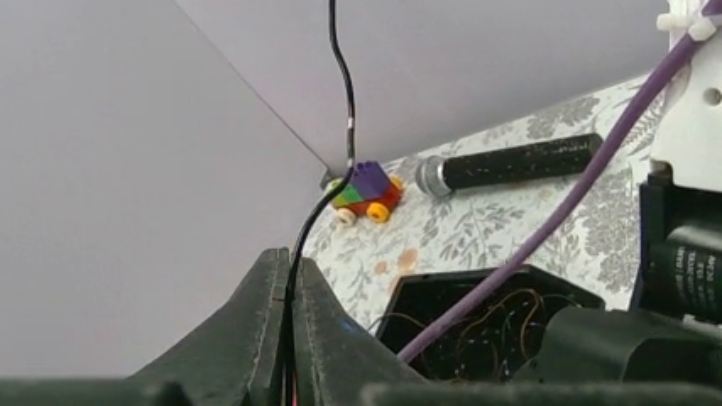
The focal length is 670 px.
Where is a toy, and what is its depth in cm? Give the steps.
Location: (371, 195)
Opposite edges: (347, 184), (389, 213)
Span in pixels = √((389 - 347)² + (213 - 184)²) = 51 px
Actual span ≈ 6.7 cm
Distance = focal length × actual span / span in pixels = 670 × 6.7 / 51 = 88.0 cm
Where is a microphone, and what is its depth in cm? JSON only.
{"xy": [552, 158], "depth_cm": 69.7}
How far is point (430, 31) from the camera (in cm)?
85.6
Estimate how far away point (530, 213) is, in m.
0.703
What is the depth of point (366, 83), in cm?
95.6
